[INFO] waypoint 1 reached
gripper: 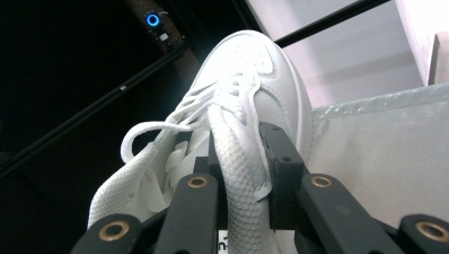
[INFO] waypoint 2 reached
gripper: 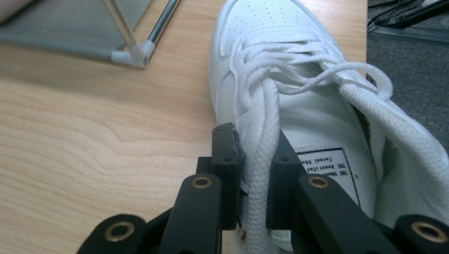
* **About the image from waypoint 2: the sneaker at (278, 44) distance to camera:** 13.9 cm
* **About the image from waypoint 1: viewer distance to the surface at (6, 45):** 91.4 cm
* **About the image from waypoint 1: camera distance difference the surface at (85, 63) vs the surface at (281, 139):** 98.6 cm
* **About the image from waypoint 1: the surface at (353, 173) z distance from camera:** 23.7 cm
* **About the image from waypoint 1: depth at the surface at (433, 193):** 18.0 cm
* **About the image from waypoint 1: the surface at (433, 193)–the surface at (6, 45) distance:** 127.0 cm
